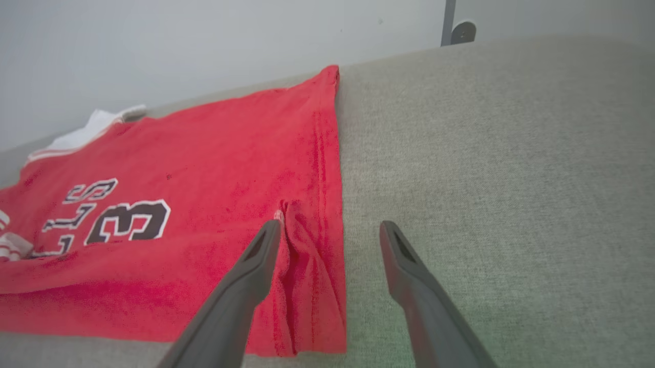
What distance separates pixel (278, 326) from the camera? Answer: Pixel (278, 326) sits about 13.8 centimeters away.
What's the depth to the pale wall at (204, 40)? Answer: 44.3 centimeters or so.
Need to know the nearer one: the metal post at (450, 20) or pixel (525, 66). Answer: Pixel (525, 66), I think.
Of the two, pixel (446, 319) and pixel (555, 72), which is closest to the camera? Answer: The closer one is pixel (446, 319).
How far from the camera would you say pixel (486, 65) is? Answer: 24.2 centimeters, roughly.
